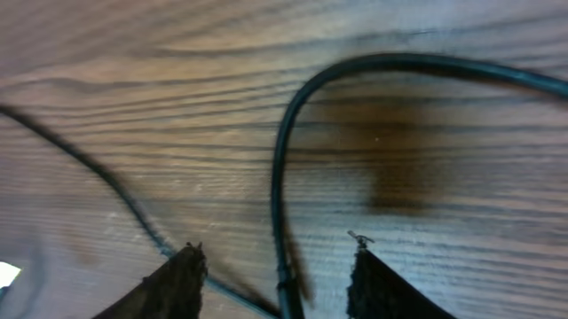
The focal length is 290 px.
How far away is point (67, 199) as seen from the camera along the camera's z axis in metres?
0.175

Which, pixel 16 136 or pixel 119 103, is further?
pixel 16 136

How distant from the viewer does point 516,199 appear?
9.9 centimetres

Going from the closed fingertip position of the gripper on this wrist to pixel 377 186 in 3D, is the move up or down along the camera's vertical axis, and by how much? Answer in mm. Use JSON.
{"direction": "up", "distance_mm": 24}

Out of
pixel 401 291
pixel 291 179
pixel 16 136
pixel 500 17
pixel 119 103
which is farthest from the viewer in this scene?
pixel 16 136

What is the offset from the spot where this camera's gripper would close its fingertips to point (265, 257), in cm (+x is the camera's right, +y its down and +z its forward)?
(-0.7, 1.3, 4.3)

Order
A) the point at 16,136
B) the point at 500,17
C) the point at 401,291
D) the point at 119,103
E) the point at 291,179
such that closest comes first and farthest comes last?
the point at 401,291, the point at 500,17, the point at 291,179, the point at 119,103, the point at 16,136

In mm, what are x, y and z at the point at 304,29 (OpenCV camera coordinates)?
(9, -49, 108)

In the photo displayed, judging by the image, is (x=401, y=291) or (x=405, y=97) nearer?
(x=401, y=291)

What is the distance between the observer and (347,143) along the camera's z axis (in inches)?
4.45

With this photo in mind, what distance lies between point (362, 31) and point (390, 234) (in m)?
0.079

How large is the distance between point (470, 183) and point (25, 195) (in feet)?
0.823

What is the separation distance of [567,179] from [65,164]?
23.3cm

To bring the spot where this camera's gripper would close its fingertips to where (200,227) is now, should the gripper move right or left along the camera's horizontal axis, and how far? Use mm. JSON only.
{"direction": "left", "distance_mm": 41}

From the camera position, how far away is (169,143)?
5.53 inches

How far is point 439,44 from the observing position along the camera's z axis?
9.6 cm

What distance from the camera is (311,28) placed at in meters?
0.108

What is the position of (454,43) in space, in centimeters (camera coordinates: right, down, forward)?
(5.7, -3.8, 9.4)

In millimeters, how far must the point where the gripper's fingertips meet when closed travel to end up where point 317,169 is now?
42

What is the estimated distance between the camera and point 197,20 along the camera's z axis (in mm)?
121

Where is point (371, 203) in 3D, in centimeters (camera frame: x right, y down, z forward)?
(3.6, 1.8, 11.5)

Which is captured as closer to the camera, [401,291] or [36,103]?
[401,291]

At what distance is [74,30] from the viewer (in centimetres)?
14.3

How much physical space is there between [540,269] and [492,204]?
2.9cm

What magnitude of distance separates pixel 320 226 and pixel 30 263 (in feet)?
0.708

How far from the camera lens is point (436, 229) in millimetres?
109

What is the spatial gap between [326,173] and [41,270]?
0.713 ft
